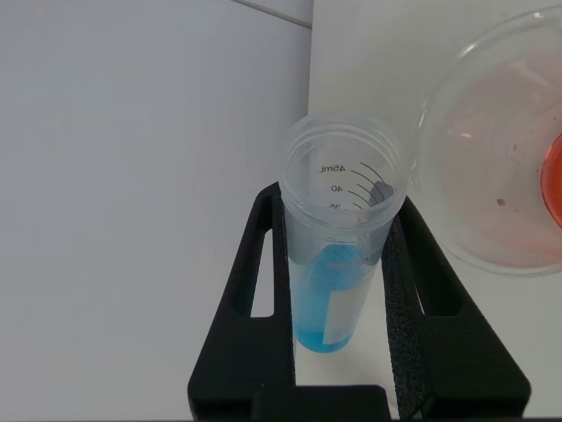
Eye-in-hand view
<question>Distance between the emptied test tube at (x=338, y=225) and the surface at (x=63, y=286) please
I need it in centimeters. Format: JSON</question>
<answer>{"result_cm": 27.8}</answer>
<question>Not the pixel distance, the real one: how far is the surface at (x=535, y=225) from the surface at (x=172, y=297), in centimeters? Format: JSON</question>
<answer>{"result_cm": 28.1}</answer>
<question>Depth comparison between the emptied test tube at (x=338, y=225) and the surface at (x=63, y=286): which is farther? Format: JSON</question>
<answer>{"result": "surface at (x=63, y=286)"}</answer>
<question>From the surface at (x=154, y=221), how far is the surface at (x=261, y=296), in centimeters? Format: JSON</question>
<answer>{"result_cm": 12.7}</answer>
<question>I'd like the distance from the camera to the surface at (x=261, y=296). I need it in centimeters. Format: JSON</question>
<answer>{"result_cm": 38.7}</answer>
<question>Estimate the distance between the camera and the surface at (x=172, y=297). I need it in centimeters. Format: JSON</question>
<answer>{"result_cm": 34.6}</answer>
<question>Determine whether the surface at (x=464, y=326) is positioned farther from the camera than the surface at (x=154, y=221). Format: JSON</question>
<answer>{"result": false}</answer>
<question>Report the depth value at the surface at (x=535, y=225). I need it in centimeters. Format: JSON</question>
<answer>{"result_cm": 21.3}</answer>
